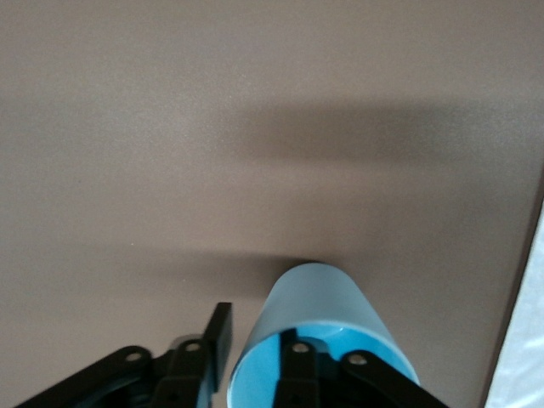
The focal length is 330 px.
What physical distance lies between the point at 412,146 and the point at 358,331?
0.113 metres

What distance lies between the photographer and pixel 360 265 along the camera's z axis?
0.659 feet

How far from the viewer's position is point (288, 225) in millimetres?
197

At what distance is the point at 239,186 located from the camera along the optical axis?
7.60 inches

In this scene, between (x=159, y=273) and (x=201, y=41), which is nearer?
(x=201, y=41)

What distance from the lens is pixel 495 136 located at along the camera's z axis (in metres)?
0.181

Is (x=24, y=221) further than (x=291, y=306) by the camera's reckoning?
Yes

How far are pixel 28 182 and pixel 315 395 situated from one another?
0.674ft

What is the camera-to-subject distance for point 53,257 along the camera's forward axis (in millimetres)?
208

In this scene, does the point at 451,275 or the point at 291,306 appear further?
the point at 451,275

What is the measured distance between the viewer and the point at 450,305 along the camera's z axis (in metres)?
0.204

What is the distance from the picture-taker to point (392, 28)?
6.73 inches

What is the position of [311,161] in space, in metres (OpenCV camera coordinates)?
(0.021, -0.027, 0.188)

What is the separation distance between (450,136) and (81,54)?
0.209 m

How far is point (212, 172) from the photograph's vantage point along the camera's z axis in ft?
0.630

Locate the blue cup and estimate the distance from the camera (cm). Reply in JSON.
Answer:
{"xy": [314, 292], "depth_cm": 15.4}

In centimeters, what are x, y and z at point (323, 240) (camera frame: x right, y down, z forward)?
(2.9, 2.0, 19.8)

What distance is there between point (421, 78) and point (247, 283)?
15.4cm
